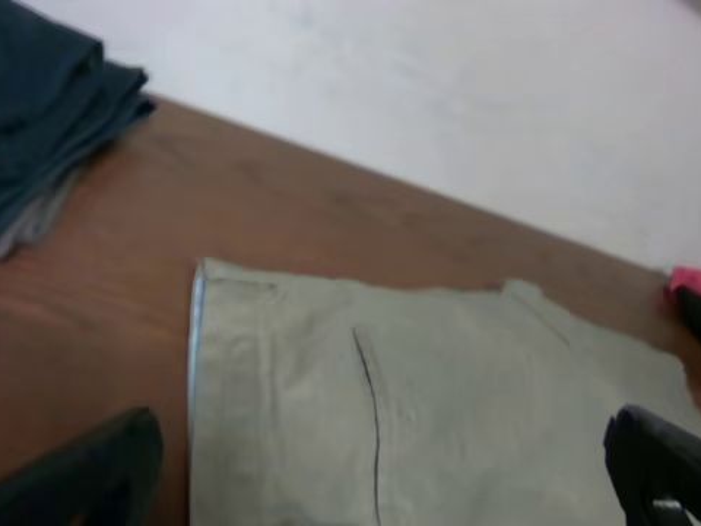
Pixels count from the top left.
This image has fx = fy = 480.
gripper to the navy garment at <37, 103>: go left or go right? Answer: left
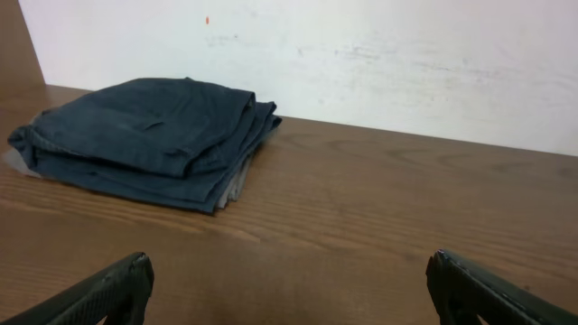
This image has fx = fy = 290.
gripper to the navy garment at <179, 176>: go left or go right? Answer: left
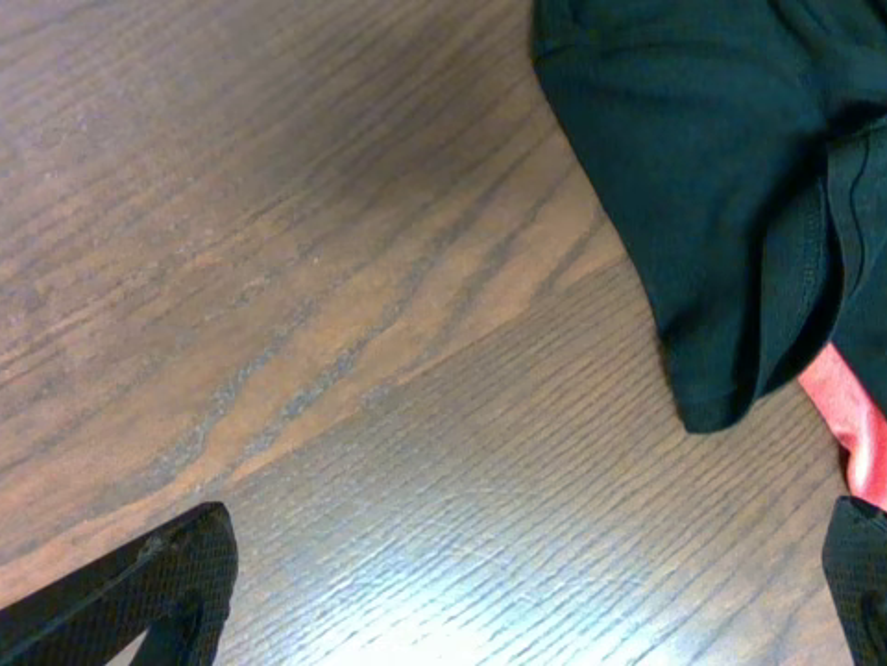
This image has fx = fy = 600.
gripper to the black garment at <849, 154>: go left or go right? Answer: right
